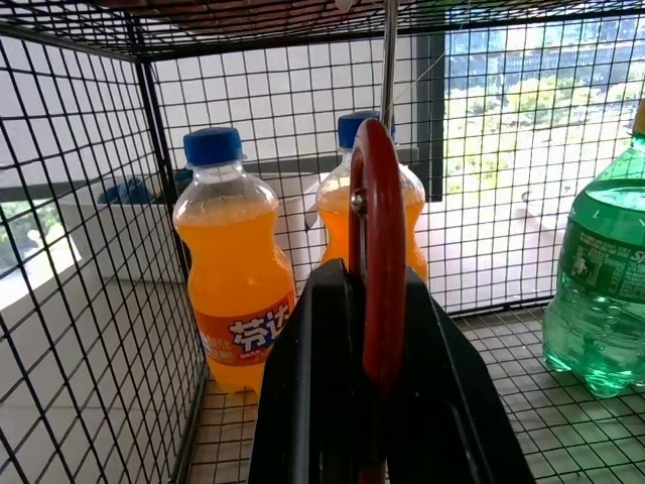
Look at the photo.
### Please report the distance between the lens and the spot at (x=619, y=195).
8.1 inches

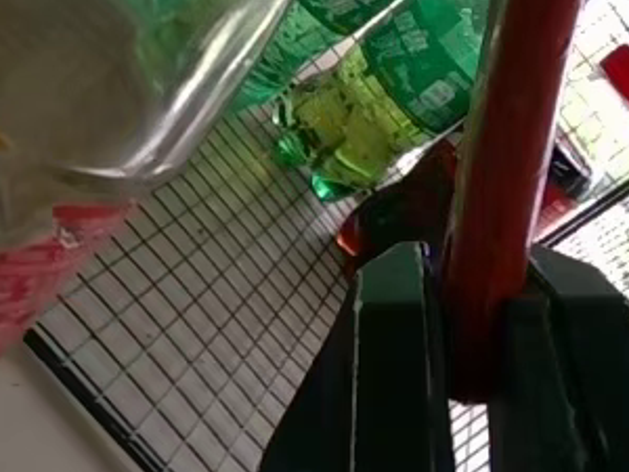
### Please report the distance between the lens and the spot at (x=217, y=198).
12.8 inches

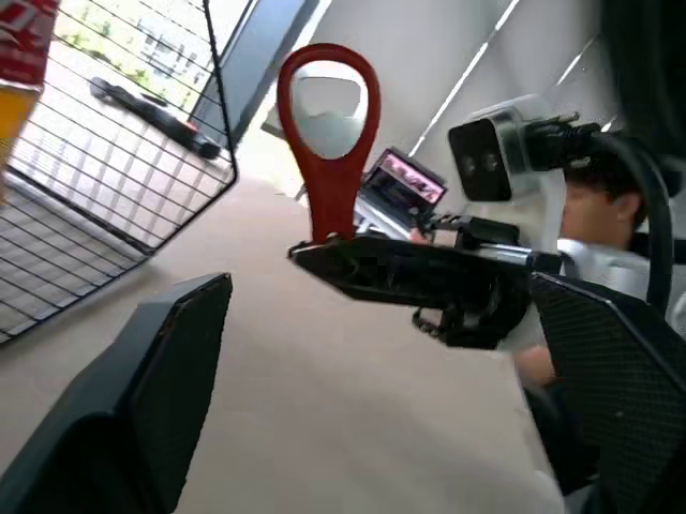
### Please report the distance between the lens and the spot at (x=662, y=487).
2.4 inches

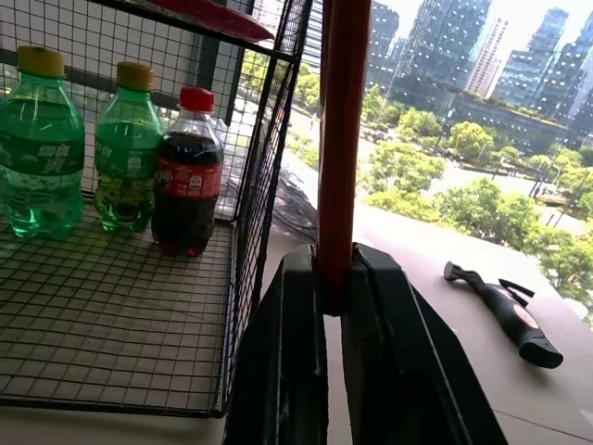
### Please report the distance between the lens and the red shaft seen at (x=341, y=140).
2.9 inches

